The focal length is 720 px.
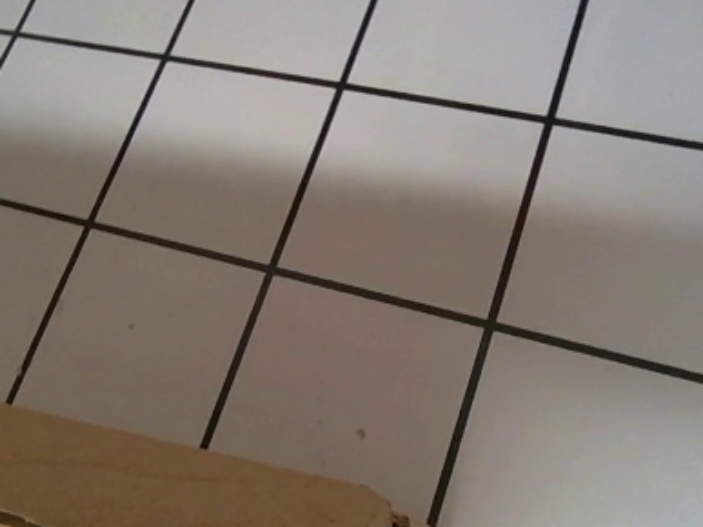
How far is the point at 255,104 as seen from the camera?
0.363 meters

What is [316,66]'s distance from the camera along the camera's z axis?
0.366 meters

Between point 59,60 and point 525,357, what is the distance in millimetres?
295

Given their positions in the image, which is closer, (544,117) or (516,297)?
(516,297)

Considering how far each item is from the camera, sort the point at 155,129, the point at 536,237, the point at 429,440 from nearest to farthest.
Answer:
the point at 429,440, the point at 536,237, the point at 155,129

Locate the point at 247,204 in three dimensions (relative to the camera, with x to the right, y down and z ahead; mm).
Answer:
(-49, -27, 341)

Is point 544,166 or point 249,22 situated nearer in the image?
point 544,166

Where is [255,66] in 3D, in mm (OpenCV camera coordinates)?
(-49, -99, 373)

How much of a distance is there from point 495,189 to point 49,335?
0.706ft

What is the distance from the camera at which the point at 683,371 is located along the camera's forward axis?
27.9 cm

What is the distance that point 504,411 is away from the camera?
283mm

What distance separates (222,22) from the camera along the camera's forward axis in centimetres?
38.8

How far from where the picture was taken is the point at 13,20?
1.366 ft

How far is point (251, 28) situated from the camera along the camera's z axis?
0.383 metres

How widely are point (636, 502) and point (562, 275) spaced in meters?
0.094

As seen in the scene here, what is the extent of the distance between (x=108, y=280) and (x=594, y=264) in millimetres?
219

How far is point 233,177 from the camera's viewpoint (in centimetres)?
34.8
